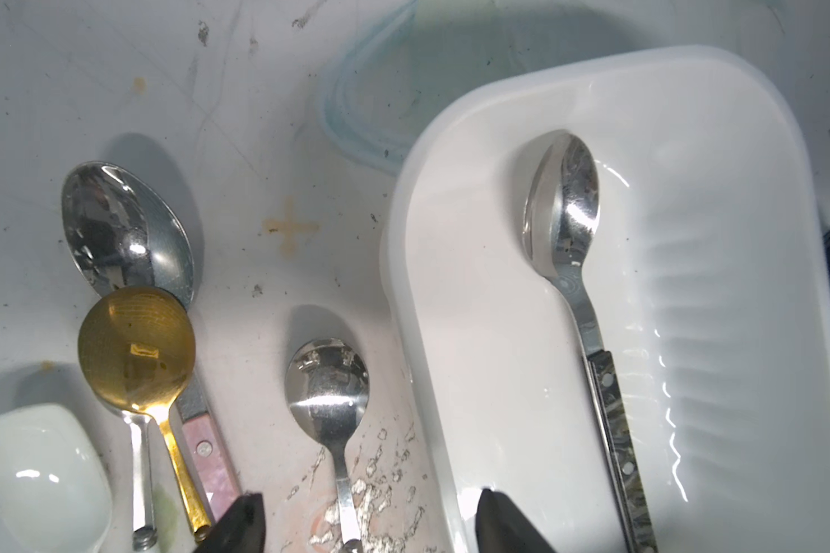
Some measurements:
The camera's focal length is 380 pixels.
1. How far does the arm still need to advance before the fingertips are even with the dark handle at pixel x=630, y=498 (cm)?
approximately 5.8 cm
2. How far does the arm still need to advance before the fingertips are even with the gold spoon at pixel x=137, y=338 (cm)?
approximately 5.7 cm
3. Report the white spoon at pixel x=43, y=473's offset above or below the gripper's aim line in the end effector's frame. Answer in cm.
down 3.8 cm
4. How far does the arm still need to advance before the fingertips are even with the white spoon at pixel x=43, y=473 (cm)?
approximately 3.4 cm
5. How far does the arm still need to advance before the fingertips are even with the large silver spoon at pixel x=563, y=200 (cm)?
approximately 9.1 cm
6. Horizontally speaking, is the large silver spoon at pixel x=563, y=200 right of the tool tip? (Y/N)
Y
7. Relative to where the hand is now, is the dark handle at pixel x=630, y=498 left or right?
right
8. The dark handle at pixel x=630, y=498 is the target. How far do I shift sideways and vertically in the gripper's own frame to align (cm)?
right 12.9 cm, then down 8.9 cm
